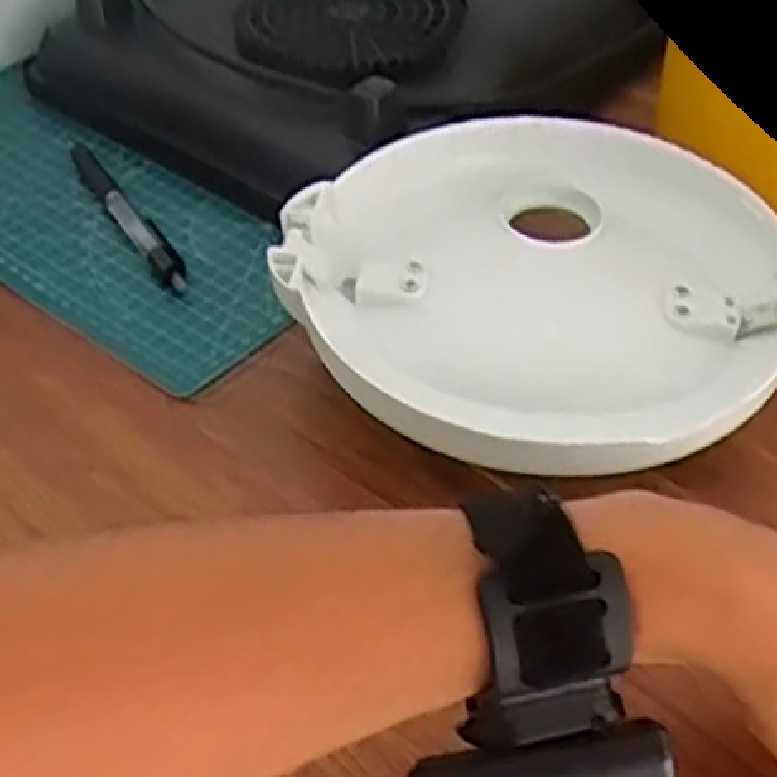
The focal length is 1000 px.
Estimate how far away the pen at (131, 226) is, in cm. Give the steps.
Opposite edges: (75, 144), (185, 292)
Actual span across the view ≈ 9.3 cm
Span in pixels = √((185 − 75)² + (292 − 144)²) = 184 px
Distance from the camera = focal length × actual span ÷ span in pixels = 1000 × 9.3 ÷ 184 = 50.5 cm
